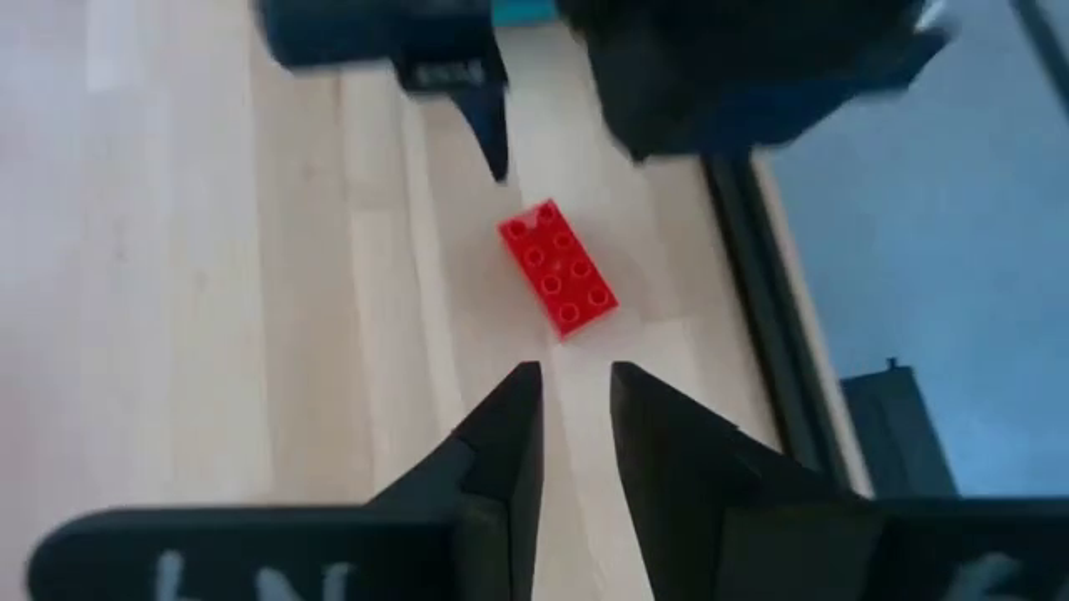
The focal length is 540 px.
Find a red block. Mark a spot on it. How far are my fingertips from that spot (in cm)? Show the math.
Where the fingertips would meet: pixel (581, 393), depth ≈ 10.9 cm
Red block: pixel (570, 286), depth ≈ 27.2 cm
Forward = object depth − fingertip depth = 27.2 − 10.9 = 16.3 cm
Right of the fingertips ≈ 1.0 cm
Down from the fingertips ≈ -2.6 cm
Total distance = √(forward² + right² + down²) = √(16.3² + 1.0² + (-2.6)²) = 16.5 cm
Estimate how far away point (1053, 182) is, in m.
1.14
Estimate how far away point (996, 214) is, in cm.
112.7
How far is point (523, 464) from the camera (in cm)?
6.7
